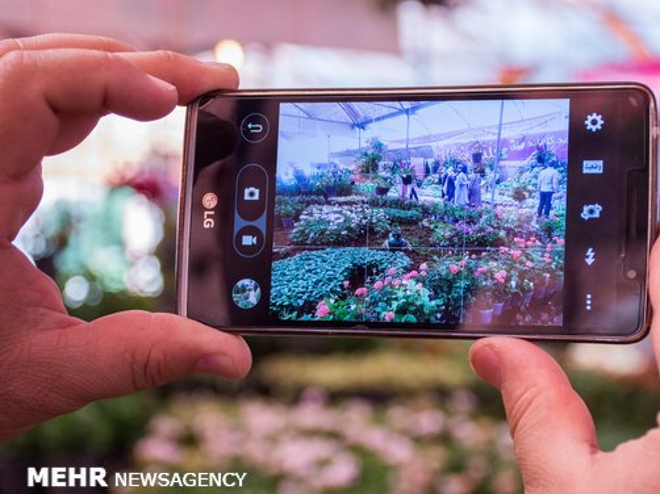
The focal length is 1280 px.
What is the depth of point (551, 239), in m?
0.382
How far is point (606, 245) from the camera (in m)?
0.378
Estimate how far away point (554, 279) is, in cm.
38.0
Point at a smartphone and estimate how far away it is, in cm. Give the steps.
Pixel: (421, 210)
Edges: (180, 214), (658, 210)
Span in the image = sqrt((658 - 180)^2 + (214 - 210)^2) = 478 px
Real span: about 14.6 cm
Depth = focal length * real span / span in the image = 1280 * 14.6 / 478 = 39.1 cm
